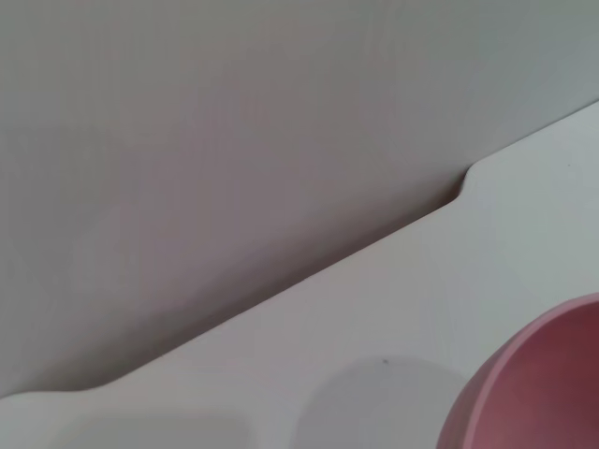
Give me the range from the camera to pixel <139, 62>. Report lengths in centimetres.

23.8 centimetres

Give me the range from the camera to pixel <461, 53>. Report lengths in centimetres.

37.7 centimetres

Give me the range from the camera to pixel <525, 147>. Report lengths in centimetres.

52.6 centimetres

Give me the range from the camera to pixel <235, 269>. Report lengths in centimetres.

38.7 centimetres

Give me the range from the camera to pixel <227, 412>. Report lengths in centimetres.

32.8 centimetres

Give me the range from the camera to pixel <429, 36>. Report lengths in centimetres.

34.3 centimetres

